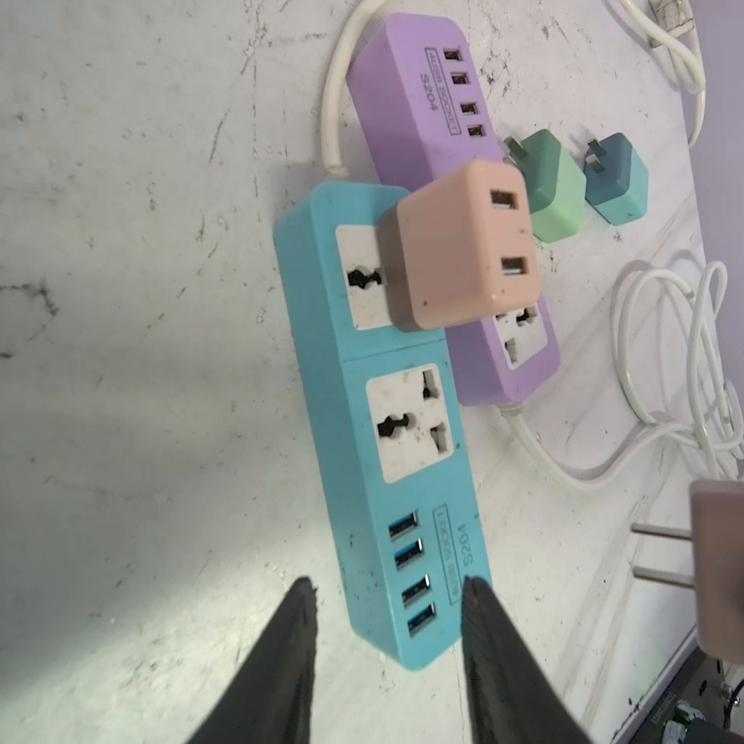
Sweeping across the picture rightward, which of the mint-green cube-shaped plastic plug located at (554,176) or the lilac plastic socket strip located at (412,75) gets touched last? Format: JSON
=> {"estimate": "the mint-green cube-shaped plastic plug"}
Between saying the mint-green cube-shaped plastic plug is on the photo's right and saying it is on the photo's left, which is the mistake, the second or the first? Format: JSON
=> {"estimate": "the second"}
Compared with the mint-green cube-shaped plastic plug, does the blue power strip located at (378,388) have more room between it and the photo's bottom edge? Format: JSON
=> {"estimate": "no"}
